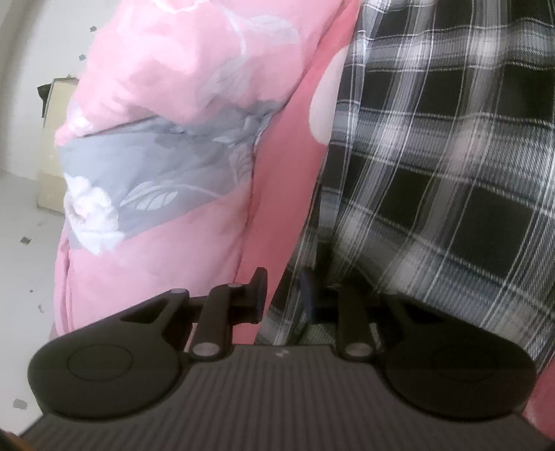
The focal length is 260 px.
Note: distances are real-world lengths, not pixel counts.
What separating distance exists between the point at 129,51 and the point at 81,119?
84mm

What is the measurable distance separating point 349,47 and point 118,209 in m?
0.258

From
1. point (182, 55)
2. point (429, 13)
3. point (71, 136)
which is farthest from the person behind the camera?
point (71, 136)

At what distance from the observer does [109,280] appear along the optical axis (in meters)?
0.230

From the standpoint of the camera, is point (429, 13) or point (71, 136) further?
point (71, 136)

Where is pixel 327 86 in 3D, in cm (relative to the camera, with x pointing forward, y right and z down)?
(21.3, 4.1, -11.5)

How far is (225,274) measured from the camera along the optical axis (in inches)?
10.04

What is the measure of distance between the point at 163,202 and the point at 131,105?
95 mm

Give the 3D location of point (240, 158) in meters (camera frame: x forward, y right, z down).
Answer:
(0.266, -0.044, -0.057)

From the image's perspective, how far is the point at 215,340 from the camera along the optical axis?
0.059m

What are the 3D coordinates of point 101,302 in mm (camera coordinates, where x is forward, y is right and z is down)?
(238, -212, 104)

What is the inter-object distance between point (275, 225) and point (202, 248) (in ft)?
0.244

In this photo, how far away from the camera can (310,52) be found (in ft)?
0.687

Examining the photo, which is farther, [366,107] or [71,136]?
[71,136]

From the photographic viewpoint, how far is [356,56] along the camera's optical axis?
17.3 centimetres

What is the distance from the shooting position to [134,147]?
0.208m

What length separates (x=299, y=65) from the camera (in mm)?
217

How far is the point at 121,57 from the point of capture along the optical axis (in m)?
0.159

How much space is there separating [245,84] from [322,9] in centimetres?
10.2

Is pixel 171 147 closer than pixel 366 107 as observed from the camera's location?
No

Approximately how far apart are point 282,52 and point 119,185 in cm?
19.2

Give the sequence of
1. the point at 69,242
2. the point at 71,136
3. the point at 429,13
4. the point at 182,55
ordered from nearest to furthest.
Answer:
the point at 429,13, the point at 182,55, the point at 71,136, the point at 69,242

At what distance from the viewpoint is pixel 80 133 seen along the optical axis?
7.34 inches
